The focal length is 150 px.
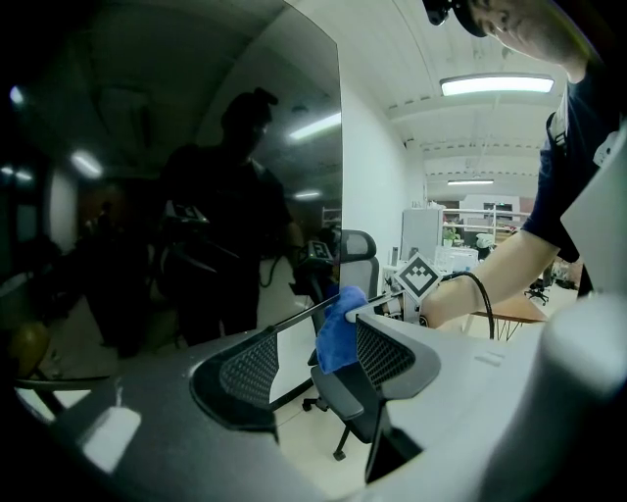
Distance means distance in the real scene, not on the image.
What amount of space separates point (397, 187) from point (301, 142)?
204.6 centimetres

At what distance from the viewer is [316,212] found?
230 millimetres

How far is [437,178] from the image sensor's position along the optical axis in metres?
3.474

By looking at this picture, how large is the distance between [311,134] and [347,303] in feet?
1.031

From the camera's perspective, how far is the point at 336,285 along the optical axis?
0.294m

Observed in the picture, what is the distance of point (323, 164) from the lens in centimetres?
22.6

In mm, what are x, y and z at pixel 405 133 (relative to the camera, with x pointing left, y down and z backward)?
(-1554, -2003, -1986)

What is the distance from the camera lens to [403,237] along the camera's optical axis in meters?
1.974

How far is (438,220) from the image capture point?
162.0 cm

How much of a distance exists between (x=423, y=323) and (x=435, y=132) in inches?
125.54

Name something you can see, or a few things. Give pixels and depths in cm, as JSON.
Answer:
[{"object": "cloth", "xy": [337, 329], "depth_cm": 26.0}]

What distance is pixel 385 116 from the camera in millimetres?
1522

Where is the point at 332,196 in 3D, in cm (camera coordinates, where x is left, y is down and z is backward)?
(-2.8, -9.1, -25.4)

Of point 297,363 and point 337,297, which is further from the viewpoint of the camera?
point 297,363

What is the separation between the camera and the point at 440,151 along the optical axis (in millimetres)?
2215

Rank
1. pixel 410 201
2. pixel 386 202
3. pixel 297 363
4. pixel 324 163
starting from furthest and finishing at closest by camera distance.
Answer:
pixel 410 201 → pixel 386 202 → pixel 297 363 → pixel 324 163

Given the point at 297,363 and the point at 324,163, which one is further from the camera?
the point at 297,363

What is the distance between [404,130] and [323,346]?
3.102m
